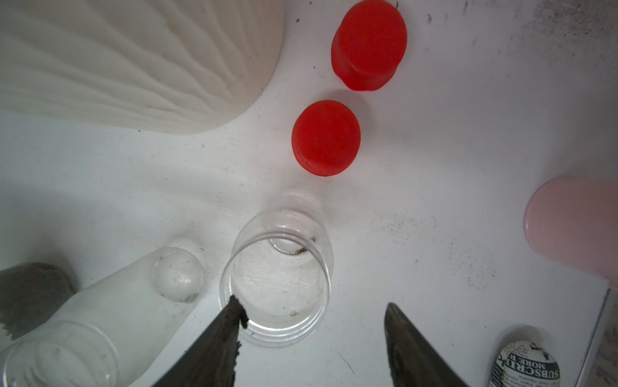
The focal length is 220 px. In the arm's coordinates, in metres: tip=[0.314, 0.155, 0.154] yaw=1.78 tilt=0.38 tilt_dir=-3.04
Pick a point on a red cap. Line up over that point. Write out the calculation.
Red cap: at (370, 42)
Spot straight below the gripper: (307, 227)
Offset right in the picture ≈ 0.057 m
Offset up in the picture ≈ 0.169 m
Picture right, in the arm's axes = (cos(yaw), sin(yaw)) = (cos(1.78), sin(1.78)) = (-0.208, 0.978)
Picture up, in the arm's axes = (-sin(yaw), cos(yaw)) = (-0.978, -0.208)
Move = offset right · picture right + offset up · picture up = 0.057 · (-0.208, 0.978) + 0.169 · (-0.978, -0.208) = (-0.177, 0.021) m
New position = tip + move = (0.314, 0.155) + (-0.177, 0.021) = (0.137, 0.176) m
Distance to move = √((-0.177)² + 0.021²) = 0.178 m
Already lined up (within 0.02 m)? 0.178 ≥ 0.02, so no
